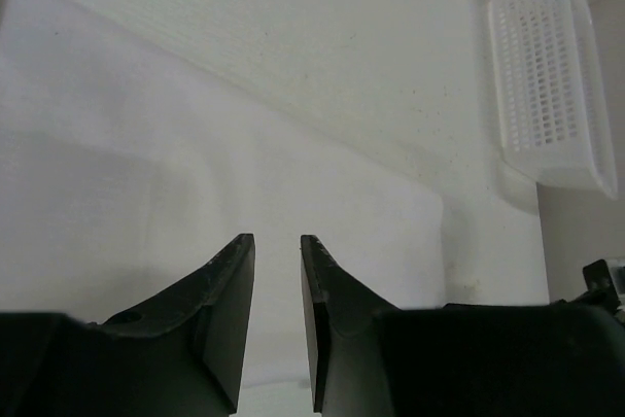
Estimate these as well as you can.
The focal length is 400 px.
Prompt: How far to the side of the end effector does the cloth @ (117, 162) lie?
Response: 7.4 centimetres left

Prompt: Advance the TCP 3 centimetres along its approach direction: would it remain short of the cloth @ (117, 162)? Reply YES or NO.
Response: YES

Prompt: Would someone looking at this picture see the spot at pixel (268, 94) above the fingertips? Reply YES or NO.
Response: YES

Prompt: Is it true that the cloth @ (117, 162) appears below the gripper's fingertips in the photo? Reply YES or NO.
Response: NO

